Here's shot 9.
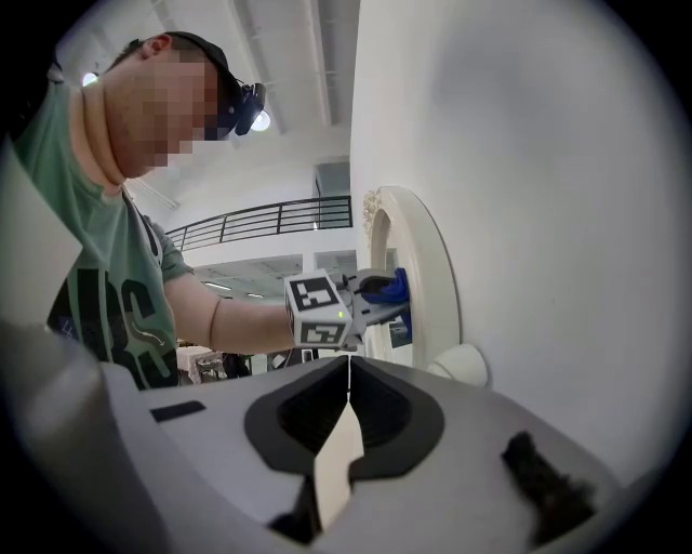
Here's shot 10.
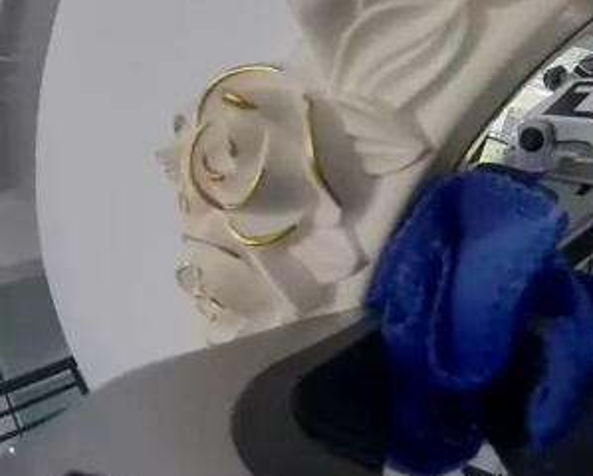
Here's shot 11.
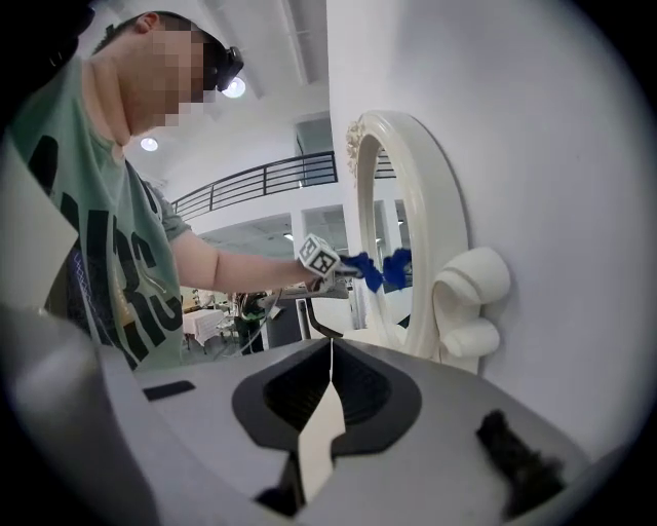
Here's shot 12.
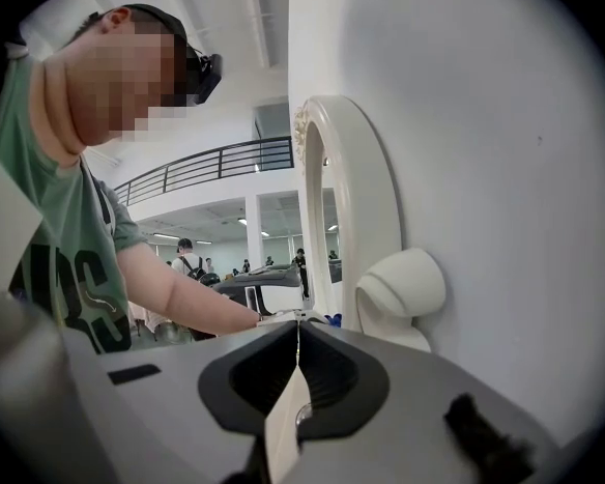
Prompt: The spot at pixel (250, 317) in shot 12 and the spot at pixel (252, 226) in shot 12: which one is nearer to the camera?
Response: The spot at pixel (250, 317) in shot 12

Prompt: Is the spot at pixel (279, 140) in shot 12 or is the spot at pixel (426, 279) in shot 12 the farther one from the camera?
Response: The spot at pixel (279, 140) in shot 12

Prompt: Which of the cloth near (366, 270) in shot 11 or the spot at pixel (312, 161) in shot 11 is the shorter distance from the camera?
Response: The cloth near (366, 270) in shot 11

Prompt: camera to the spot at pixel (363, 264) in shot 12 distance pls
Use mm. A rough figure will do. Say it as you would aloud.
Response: One hundred sixty-six millimetres

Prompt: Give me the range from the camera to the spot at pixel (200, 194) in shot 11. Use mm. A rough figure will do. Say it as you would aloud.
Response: Three thousand one hundred twelve millimetres

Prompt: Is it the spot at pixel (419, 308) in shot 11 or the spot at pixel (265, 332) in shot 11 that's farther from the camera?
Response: The spot at pixel (265, 332) in shot 11

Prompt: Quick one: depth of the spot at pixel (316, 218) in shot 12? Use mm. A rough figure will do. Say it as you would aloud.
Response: Six hundred forty-eight millimetres

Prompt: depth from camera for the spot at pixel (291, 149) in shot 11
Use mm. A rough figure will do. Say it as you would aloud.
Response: Two thousand nine hundred forty millimetres

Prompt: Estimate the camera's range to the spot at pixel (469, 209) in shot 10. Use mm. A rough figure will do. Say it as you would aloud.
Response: Eighty-two millimetres

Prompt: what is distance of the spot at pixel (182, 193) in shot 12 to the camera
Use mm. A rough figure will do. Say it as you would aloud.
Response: Two thousand seven hundred fifty-seven millimetres

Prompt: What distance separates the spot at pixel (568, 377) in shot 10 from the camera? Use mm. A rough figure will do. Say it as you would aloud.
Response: Fifty-three millimetres

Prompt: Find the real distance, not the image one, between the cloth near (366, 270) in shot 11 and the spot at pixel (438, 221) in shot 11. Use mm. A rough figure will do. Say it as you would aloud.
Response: Two hundred ninety-two millimetres

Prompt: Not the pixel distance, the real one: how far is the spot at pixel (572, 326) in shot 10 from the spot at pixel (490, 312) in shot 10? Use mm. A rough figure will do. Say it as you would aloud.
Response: Twenty-four millimetres

